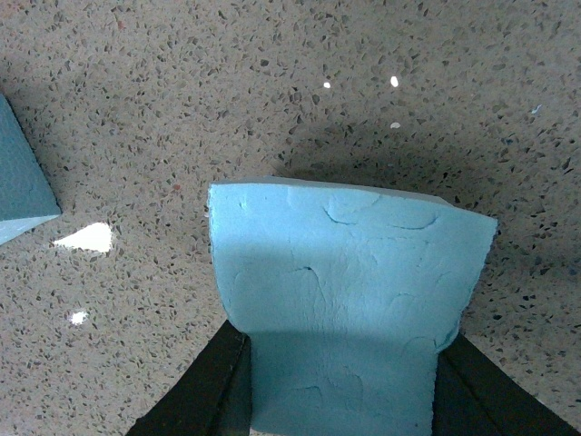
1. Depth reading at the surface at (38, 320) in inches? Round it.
7
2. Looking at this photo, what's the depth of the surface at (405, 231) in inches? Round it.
3
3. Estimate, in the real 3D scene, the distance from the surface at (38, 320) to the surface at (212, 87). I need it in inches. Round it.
6
